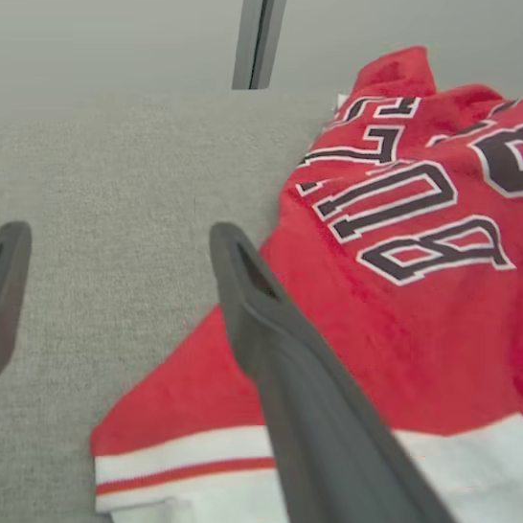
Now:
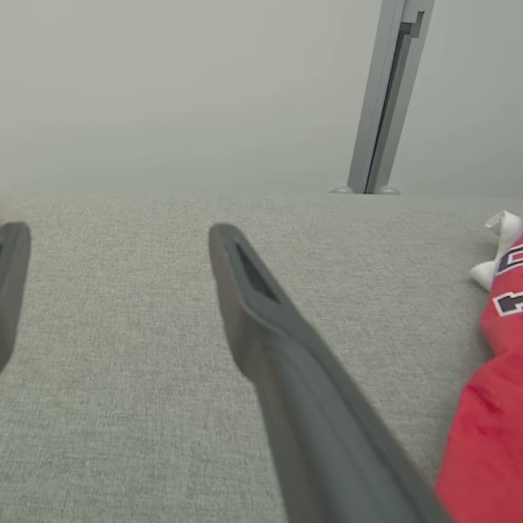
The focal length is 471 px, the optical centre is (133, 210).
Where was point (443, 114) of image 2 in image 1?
[319, 14]
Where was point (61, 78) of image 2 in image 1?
out of view
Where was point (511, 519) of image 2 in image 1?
hidden
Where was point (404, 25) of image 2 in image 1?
out of view
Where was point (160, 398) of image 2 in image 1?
hidden
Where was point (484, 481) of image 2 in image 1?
hidden
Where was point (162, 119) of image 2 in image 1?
[41, 28]
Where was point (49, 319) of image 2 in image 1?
out of view
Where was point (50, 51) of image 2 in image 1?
out of view
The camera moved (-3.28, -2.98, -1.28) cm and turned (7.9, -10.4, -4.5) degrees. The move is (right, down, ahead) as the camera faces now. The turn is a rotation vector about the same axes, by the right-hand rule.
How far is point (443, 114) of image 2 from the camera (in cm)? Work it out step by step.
Match in image 1: (319, 14)
Lens distortion: small
With the camera's turn undone = (319, 14) rotated by (-7.9, 10.4, 4.5) degrees = (429, 91)
Parallax in y = 91 - 114 = -23 px
Pixels from centre = 91 - 210 = -119 px
Depth = (focal length × move down - pixels from centre × move ahead) / parallax = (471 × (-2.98) - (-119) × (-1.28)) / (-23) = (-1403.58 - 152.32) / (-23) = -1555.9 / (-23) = 67.6 cm
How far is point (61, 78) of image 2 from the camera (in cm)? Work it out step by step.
Match in image 1: out of view, so can't triangulate
Depth ≈ 71.6 cm
